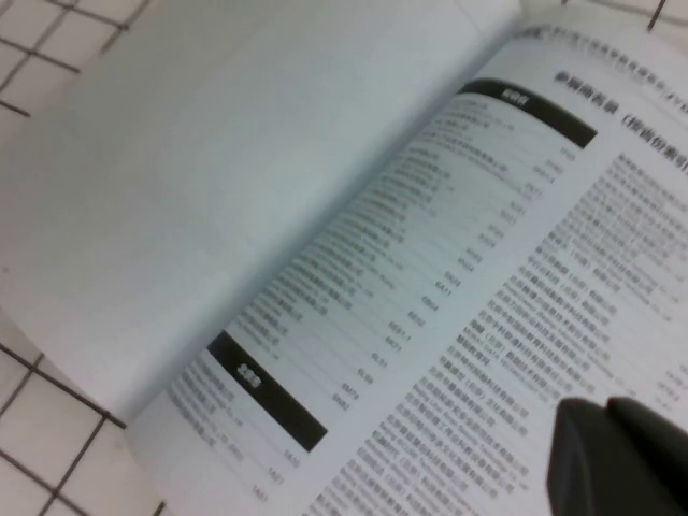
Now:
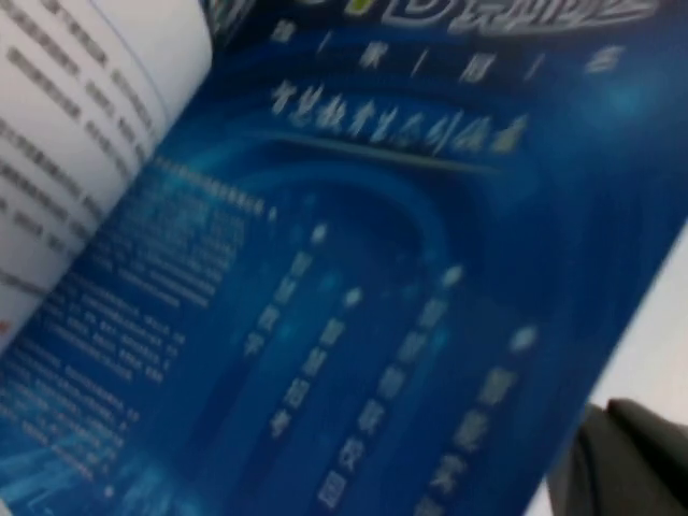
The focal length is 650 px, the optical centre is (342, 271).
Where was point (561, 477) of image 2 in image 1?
on the gripper
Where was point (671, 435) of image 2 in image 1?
on the gripper
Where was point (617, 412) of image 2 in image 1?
on the gripper
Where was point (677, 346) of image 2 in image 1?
out of view
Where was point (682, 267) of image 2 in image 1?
out of view
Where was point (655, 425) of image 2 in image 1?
on the gripper
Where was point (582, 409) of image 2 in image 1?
on the gripper
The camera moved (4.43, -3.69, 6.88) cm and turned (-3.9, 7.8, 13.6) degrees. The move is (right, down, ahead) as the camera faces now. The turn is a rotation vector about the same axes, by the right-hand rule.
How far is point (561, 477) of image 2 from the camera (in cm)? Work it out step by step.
In image 1: it moves with the camera, so can't triangulate
Estimated depth ≈ 11.1 cm
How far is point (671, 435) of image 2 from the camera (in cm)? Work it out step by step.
In image 1: it moves with the camera, so can't triangulate
Estimated depth ≈ 9.9 cm
